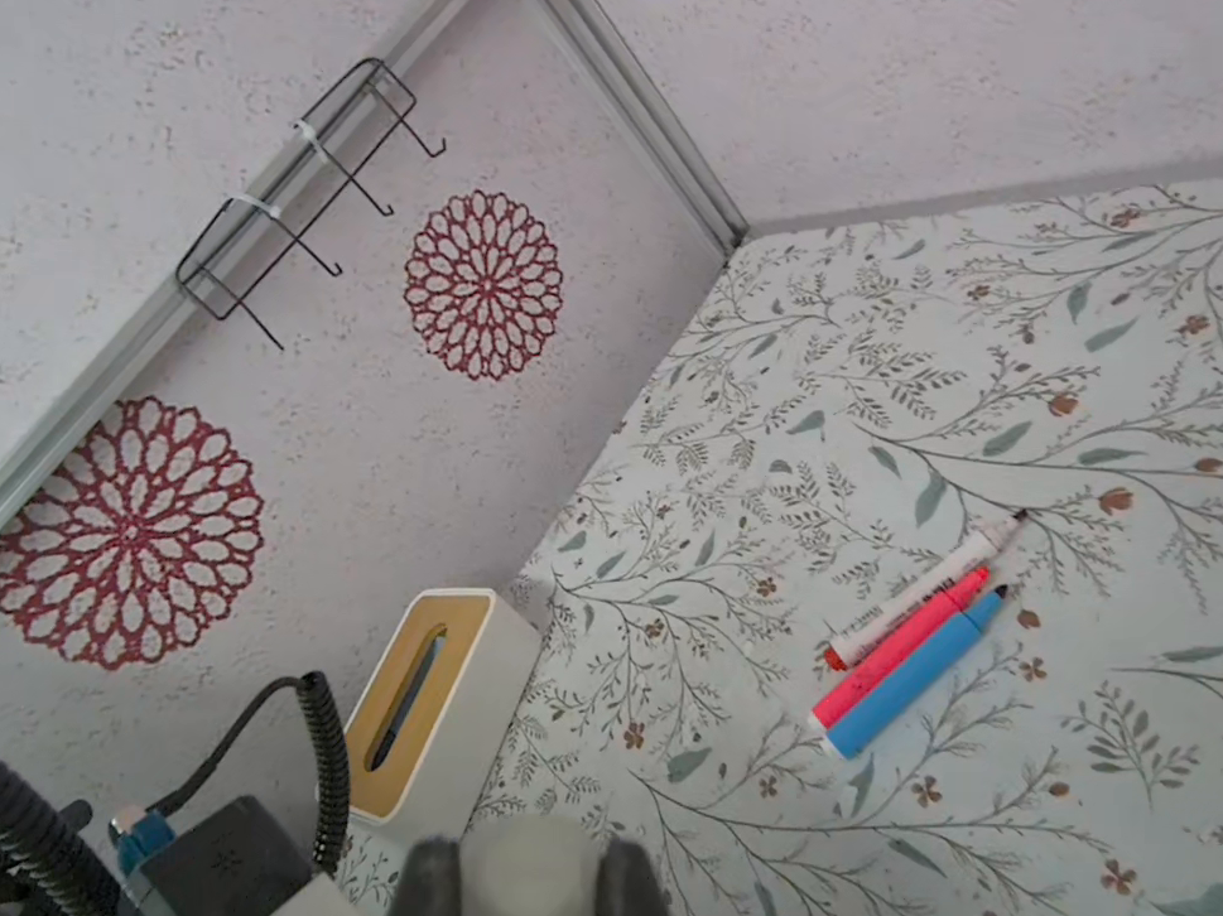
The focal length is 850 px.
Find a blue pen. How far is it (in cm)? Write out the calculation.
Location: (963, 632)
Opposite edges: (834, 750), (1007, 591)
Span in the image = √((1007 - 834)² + (750 - 591)²) = 235 px
Real span ≈ 11.8 cm
Distance from the camera = focal length · real span / span in the image = 850 · 11.8 / 235 = 42.7 cm
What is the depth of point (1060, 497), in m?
0.46
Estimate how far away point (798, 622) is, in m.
0.52
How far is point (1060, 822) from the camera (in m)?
0.36
